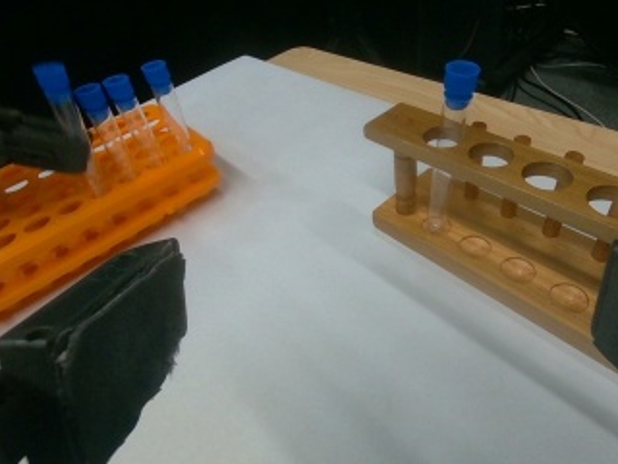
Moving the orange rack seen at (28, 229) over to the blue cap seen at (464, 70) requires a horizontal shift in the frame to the right.
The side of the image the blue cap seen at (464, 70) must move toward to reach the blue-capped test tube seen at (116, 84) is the left.
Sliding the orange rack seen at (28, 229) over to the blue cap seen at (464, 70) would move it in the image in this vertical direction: up.
